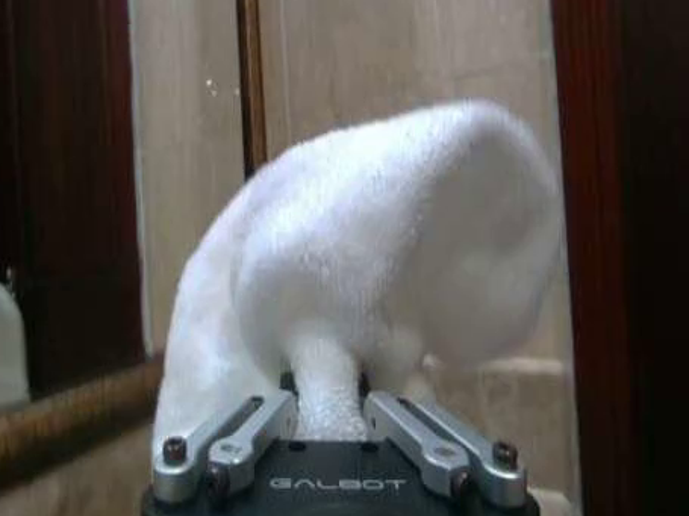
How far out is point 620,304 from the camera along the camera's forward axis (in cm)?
59.3

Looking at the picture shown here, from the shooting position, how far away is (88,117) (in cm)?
114.4

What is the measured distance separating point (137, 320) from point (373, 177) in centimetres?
82.2

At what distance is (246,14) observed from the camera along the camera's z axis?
2.176 ft

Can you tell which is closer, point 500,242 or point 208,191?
point 500,242

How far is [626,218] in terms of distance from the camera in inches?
23.55

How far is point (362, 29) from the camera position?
2.417 feet

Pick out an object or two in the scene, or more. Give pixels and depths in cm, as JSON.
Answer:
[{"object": "towel", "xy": [382, 248], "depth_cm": 19.1}]

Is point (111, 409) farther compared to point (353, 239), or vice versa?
point (111, 409)

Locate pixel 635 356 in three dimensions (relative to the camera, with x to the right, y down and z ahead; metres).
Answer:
(0.329, 0.083, 0.602)

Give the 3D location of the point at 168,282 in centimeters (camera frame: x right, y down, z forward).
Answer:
(-32.1, 3.2, 88.3)

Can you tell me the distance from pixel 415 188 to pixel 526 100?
516 mm

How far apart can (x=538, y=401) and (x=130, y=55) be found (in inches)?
32.25

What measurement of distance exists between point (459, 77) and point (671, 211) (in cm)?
29.3

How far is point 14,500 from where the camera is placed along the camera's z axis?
0.38 m

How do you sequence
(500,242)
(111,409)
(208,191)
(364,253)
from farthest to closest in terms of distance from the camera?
(208,191), (111,409), (500,242), (364,253)

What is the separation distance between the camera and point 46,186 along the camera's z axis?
4.014 ft

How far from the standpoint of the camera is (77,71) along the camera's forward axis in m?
1.16
